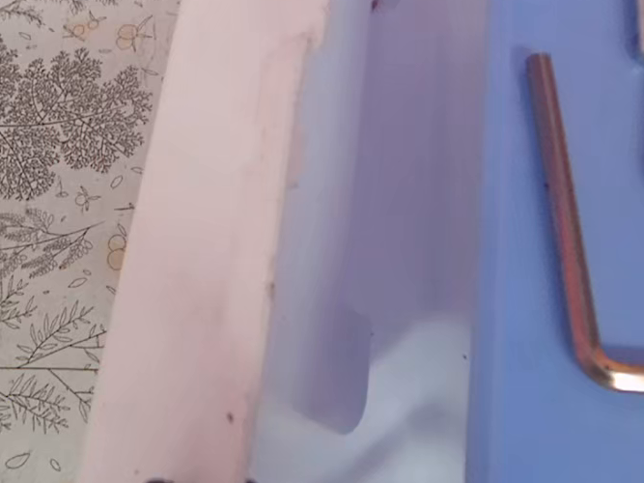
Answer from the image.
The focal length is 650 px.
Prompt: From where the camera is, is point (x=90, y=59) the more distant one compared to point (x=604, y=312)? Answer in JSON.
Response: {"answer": true}

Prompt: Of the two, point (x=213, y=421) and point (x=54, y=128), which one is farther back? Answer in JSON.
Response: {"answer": "point (x=54, y=128)"}

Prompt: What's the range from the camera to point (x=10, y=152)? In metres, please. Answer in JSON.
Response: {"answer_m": 0.32}

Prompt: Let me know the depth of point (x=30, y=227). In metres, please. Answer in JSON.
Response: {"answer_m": 0.31}

